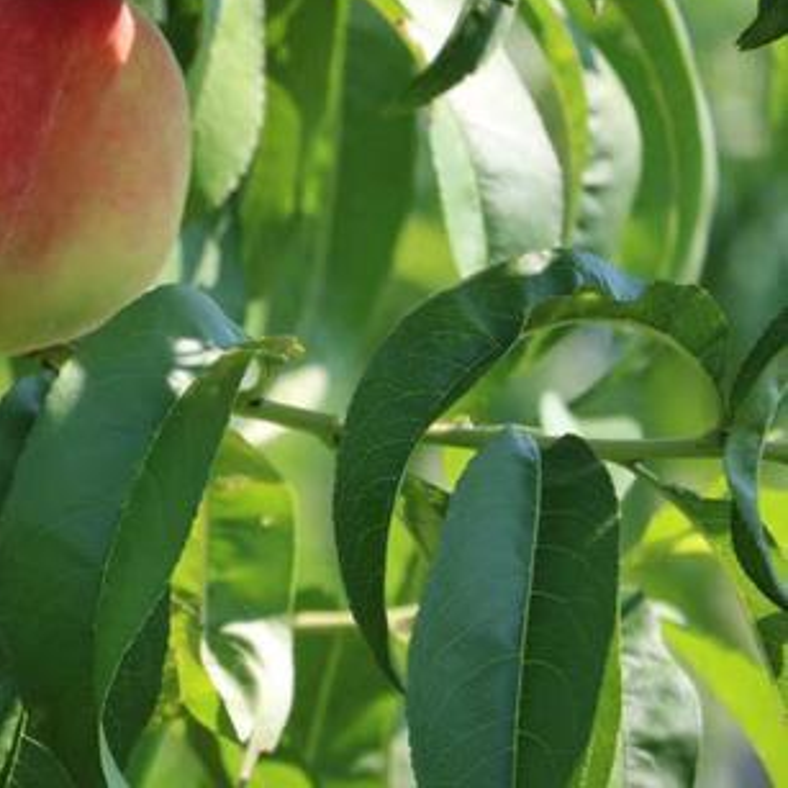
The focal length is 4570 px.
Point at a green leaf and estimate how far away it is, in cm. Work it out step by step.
Position in the image: (458, 365)
Endpoints: (334, 509), (612, 268)
Apparent size = sqrt((612 - 334)^2 + (509 - 268)^2) = 368 px
Actual size: about 6.5 cm
Depth = focal length * actual size / apparent size = 4570 * 6.5 / 368 = 80.7 cm
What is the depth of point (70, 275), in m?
0.849
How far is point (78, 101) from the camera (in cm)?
84.0
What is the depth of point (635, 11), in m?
1.014
